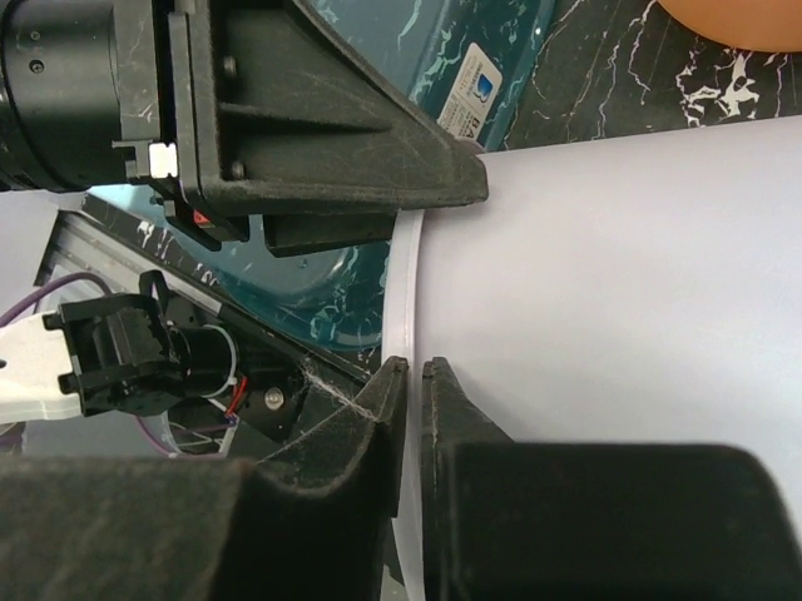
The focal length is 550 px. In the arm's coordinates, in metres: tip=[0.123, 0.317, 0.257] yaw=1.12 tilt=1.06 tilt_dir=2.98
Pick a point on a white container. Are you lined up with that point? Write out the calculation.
White container: pixel (697, 287)
Spot straight below the gripper: (415, 370)
Error right in the picture ≈ 0.071 m
Error up in the picture ≈ 0.020 m
Picture right, in the arm's axes = (cos(yaw), sin(yaw)) = (cos(1.12), sin(1.12)) = (0.436, 0.900)
Picture up, in the arm's axes = (-sin(yaw), cos(yaw)) = (-0.900, 0.436)
Move = error right · picture right + error up · picture up = 0.071 · (0.436, 0.900) + 0.020 · (-0.900, 0.436) = (0.013, 0.073) m
New position = tip + move = (0.123, 0.317) + (0.013, 0.073) = (0.136, 0.390) m
Distance to move = √(0.013² + 0.073²) = 0.074 m
Lined up (within 0.02 m)? 0.074 ≥ 0.02, so no
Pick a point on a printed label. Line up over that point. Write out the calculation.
Printed label: pixel (475, 88)
Spot straight below the gripper: (415, 370)
Error right in the picture ≈ -0.063 m (as if seen from straight overhead; perspective puts the point's pixel right of the landing spot)
Error up in the picture ≈ 0.194 m
Picture right, in the arm's axes = (cos(yaw), sin(yaw)) = (cos(1.12), sin(1.12)) = (0.436, 0.900)
Picture up, in the arm's axes = (-sin(yaw), cos(yaw)) = (-0.900, 0.436)
Move = error right · picture right + error up · picture up = -0.063 · (0.436, 0.900) + 0.194 · (-0.900, 0.436) = (-0.202, 0.028) m
New position = tip + move = (0.123, 0.317) + (-0.202, 0.028) = (-0.079, 0.345) m
Distance to move = √((-0.202)² + 0.028²) = 0.204 m
Lined up already (within 0.02 m)? 0.204 ≥ 0.02, so no
